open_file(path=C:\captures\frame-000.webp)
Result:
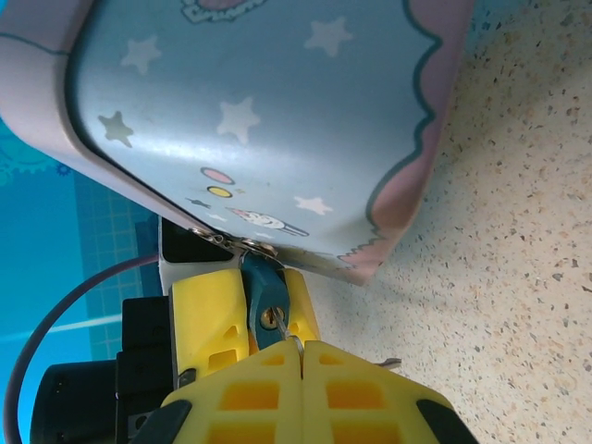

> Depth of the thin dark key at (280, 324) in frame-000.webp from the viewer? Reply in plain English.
Maybe 4.7 inches.
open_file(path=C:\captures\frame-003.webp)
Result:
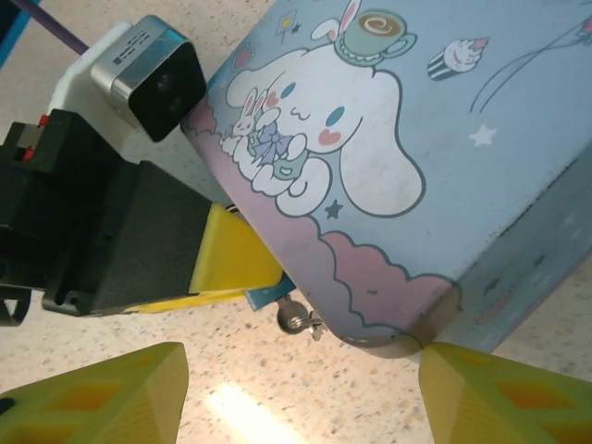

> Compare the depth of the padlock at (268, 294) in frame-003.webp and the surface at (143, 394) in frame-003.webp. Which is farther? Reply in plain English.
The padlock at (268, 294) in frame-003.webp sits farther back.
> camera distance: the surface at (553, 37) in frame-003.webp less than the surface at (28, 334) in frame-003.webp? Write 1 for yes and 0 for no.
1
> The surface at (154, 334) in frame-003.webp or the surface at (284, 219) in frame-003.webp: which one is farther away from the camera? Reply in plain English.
My answer is the surface at (154, 334) in frame-003.webp.
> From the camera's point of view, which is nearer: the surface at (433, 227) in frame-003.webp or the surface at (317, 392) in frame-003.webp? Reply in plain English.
Closer: the surface at (433, 227) in frame-003.webp
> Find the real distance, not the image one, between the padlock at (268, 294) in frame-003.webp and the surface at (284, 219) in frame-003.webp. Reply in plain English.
2.0 inches
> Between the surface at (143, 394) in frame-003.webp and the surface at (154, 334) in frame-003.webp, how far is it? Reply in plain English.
About 8.0 inches.
